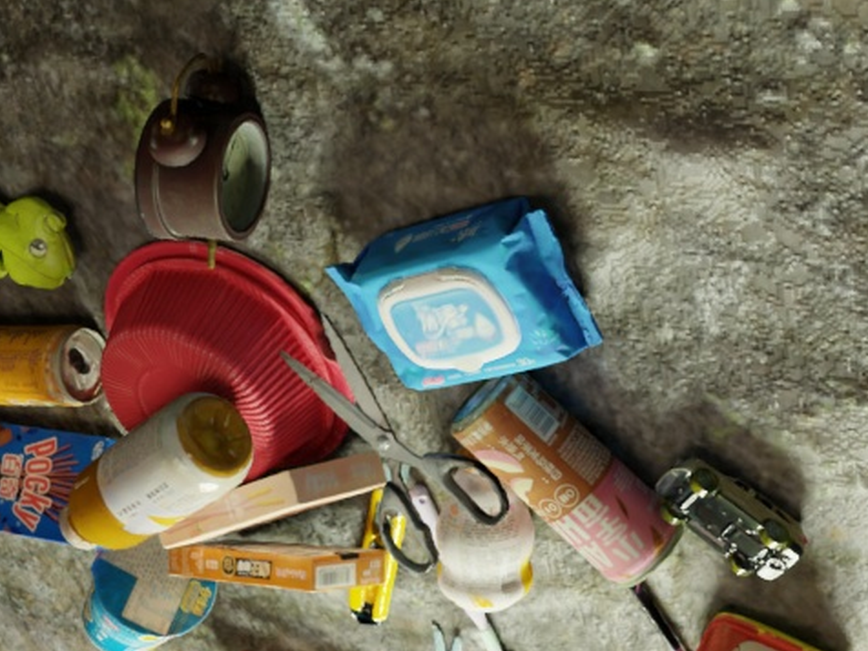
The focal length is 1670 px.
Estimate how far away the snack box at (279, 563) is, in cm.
119.4
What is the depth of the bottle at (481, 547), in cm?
107.8
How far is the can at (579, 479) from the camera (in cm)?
101.2
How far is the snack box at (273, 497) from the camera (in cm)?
115.3
